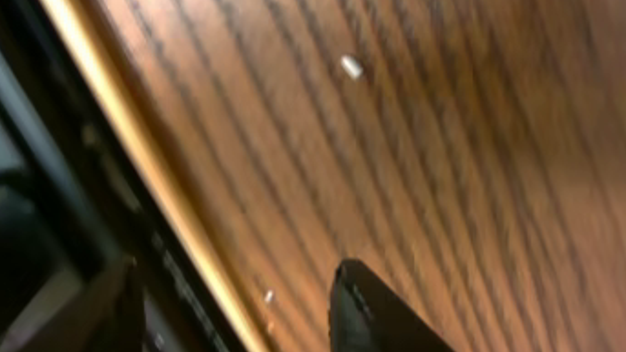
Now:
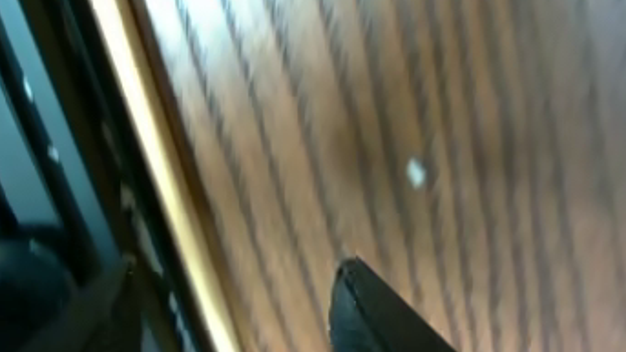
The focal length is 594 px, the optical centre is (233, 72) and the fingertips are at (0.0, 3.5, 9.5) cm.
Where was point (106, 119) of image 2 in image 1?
[53, 63]
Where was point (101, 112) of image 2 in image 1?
[46, 57]
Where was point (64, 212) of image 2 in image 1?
[28, 156]
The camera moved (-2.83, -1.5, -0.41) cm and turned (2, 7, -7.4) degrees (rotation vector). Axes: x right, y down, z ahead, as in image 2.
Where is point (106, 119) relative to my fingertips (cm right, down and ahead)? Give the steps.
In image 1: (53, 63)
Lens distortion: small
Without the rotation = (53, 63) rotated by (-2, -7, 7.4) degrees = (-28, 55)
Shift in x = -28 - 106 = -134 px
Pixels from centre = -28 - 233 = -261 px
Depth = (focal length × move right - pixels from centre × move ahead) / shift = (594 × (-2.83) - (-261) × (-0.41)) / (-134) = (-1681.02 - 107.01) / (-134) = -1788.03 / (-134) = 13.3 cm
Right of the camera = (x - centre x) × depth / focal length = (106 - 233) × 13.3 / 594 = -2.8 cm
Down from the camera = (y - centre y) × depth / focal length = (119 - 72) × 13.3 / 594 = 1.1 cm
Offset = (right, down, depth) - fingertips = (-2.8, 1.1, 13.3) - (0.0, 3.5, 9.5) = (-2.8, -2.4, 3.8) cm
Between the fingers? no
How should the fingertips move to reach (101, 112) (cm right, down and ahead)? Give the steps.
In image 1: (46, 57)
Lens distortion: small
Without the rotation = (46, 57) rotated by (-2, -7, 7.4) degrees = (-35, 48)
Shift in x = -35 - 101 = -136 px
Pixels from centre = -35 - 233 = -268 px
Depth = (focal length × move right - pixels from centre × move ahead) / shift = (594 × (-2.83) - (-268) × (-0.41)) / (-136) = (-1681.02 - 109.88) / (-136) = -1790.9 / (-136) = 13.2 cm
Right of the camera = (x - centre x) × depth / focal length = (101 - 233) × 13.2 / 594 = -2.9 cm
Down from the camera = (y - centre y) × depth / focal length = (112 - 72) × 13.2 / 594 = 0.9 cm
Offset = (right, down, depth) - fingertips = (-2.9, 0.9, 13.2) - (0.0, 3.5, 9.5) = (-2.9, -2.6, 3.7) cm
Between the fingers? no
